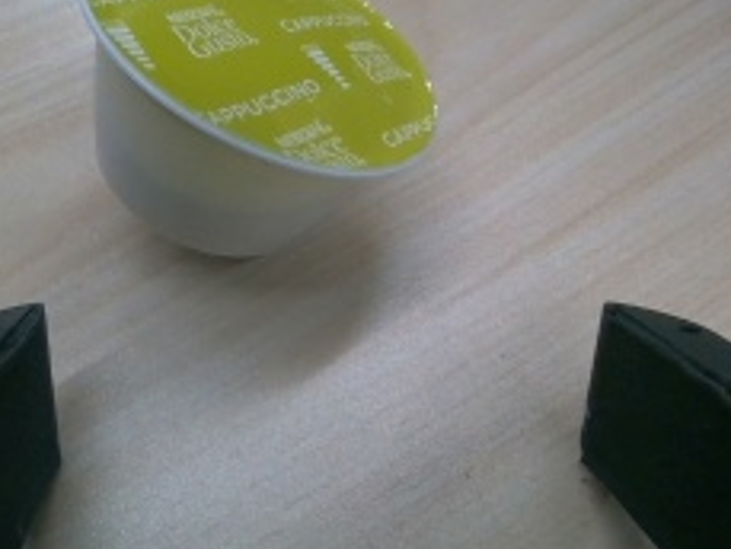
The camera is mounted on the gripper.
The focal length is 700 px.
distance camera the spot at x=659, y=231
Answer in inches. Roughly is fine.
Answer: Approximately 5 inches.
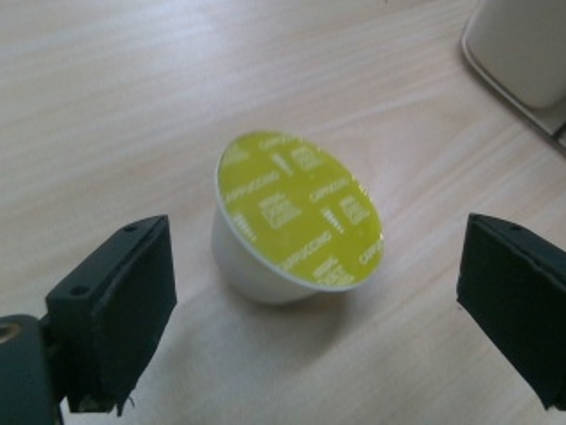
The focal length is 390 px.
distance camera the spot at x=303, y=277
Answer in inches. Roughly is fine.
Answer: Approximately 4 inches.
